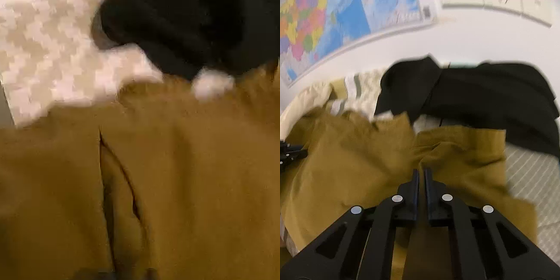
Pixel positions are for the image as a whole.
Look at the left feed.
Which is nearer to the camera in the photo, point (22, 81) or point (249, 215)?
point (249, 215)

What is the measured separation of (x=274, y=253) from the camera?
4.92 inches

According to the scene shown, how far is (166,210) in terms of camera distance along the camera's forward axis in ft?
0.443

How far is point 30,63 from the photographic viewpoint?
0.947 ft

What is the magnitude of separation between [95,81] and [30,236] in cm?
17.7

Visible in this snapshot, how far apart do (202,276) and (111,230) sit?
0.138 feet

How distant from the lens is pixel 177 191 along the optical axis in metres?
0.143

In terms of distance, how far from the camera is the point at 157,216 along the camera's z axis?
131mm

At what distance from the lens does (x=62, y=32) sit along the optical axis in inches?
12.15

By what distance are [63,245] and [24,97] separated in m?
0.168

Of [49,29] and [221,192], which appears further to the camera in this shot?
[49,29]

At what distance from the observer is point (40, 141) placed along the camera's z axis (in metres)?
0.160

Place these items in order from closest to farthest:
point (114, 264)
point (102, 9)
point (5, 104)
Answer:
point (114, 264) → point (5, 104) → point (102, 9)

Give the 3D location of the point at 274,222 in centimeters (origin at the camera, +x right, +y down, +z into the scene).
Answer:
(6.2, 3.6, 13.6)

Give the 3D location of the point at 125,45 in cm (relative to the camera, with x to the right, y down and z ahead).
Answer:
(-1.4, -9.5, 31.3)

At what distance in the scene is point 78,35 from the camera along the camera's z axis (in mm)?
316

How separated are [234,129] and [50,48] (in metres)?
0.209
